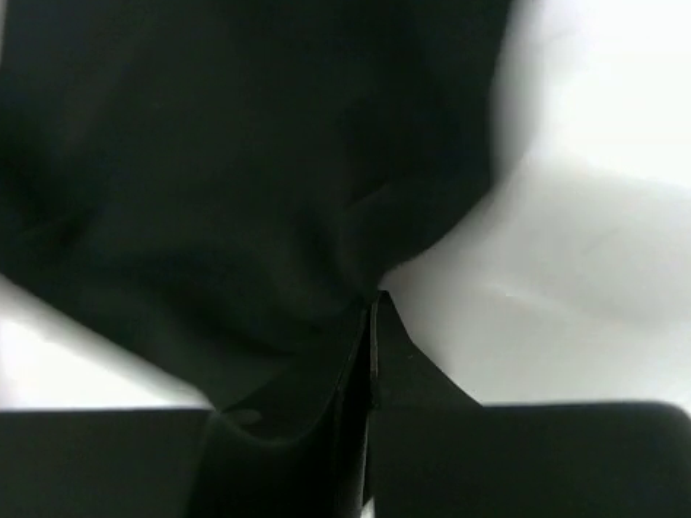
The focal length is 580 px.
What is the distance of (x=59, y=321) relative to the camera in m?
0.347

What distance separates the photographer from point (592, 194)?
0.545ft

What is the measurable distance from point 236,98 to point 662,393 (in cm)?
18.4

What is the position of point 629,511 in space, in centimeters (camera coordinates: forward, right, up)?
(2.9, 1.5, -1.3)

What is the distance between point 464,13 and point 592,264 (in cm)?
8.7

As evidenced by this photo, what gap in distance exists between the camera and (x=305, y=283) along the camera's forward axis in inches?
8.92

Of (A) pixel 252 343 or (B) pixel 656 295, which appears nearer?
(B) pixel 656 295

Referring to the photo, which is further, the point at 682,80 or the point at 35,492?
the point at 682,80

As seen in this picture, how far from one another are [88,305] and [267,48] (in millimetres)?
174

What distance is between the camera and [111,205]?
28.5 centimetres

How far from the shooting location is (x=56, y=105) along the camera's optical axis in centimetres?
30.0

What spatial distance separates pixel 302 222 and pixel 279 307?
3.8cm

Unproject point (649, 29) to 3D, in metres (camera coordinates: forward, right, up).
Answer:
(0.148, 0.084, 0.063)

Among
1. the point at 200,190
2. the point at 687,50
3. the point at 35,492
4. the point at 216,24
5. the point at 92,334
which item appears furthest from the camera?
the point at 92,334

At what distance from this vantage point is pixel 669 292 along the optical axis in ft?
0.519

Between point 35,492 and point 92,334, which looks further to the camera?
point 92,334

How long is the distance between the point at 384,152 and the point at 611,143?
73mm

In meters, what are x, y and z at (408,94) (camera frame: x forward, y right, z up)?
(0.185, 0.021, 0.054)

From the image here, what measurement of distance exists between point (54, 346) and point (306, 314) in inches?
8.69

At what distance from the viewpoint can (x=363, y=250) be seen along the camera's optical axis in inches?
8.09

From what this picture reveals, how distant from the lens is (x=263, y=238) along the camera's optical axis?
0.235 meters

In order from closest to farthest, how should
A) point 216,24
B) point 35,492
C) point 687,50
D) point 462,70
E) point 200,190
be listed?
point 35,492
point 687,50
point 462,70
point 216,24
point 200,190

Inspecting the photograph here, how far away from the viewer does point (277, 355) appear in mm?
244
